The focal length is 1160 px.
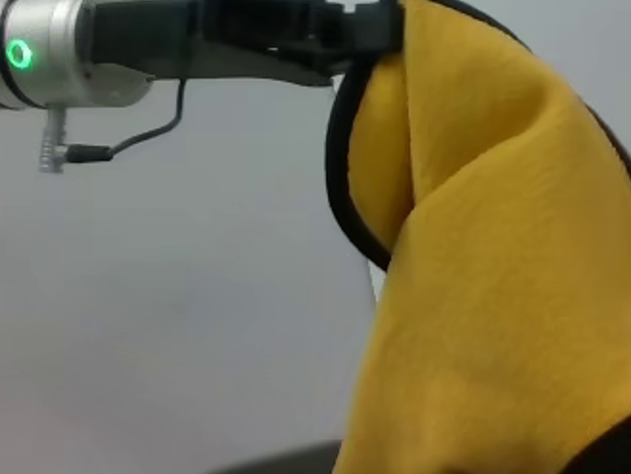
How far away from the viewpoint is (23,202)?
0.856 m

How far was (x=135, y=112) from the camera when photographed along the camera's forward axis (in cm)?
90.1

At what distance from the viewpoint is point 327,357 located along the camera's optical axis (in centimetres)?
94.8

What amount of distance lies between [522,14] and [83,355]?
0.400 meters

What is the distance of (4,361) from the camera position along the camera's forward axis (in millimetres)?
836

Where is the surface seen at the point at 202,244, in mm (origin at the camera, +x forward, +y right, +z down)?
(913, -89, 6)

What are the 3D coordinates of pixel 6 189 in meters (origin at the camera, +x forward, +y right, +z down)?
(0.851, -0.226, -0.035)

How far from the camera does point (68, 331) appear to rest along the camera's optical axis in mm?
858

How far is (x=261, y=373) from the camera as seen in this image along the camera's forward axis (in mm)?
921

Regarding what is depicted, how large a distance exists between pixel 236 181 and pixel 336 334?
0.150 meters

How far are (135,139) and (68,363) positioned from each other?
0.174 m

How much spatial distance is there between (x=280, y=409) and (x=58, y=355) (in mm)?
181

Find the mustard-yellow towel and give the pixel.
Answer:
(520, 281)

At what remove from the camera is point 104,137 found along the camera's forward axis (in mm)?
890

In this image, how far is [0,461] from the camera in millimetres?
827
